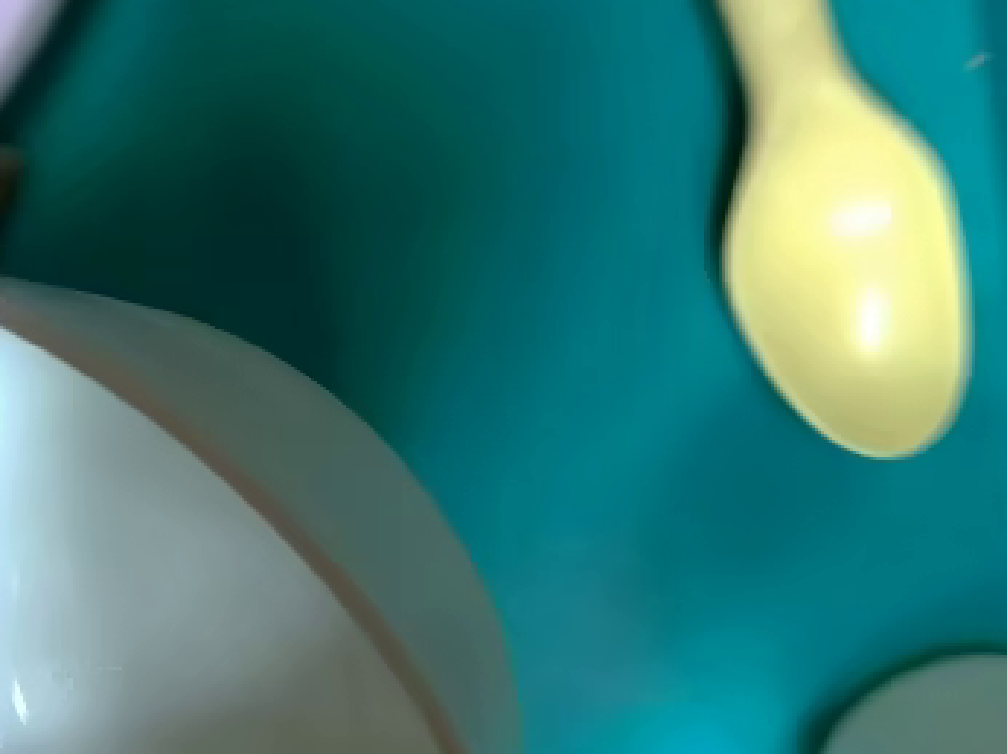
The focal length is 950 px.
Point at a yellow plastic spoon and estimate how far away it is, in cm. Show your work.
Location: (845, 243)
Edges: (733, 211), (950, 197)
Size in pixels = sqrt((950 - 733)^2 + (211 - 197)^2) = 217 px
True size: about 3.1 cm
Distance from the camera = focal length * true size / size in pixels = 950 * 3.1 / 217 = 13.6 cm
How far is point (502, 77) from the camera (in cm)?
12.9
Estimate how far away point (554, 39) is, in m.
0.128
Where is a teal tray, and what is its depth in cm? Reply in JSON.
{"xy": [385, 155], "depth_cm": 13.3}
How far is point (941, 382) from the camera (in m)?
0.141
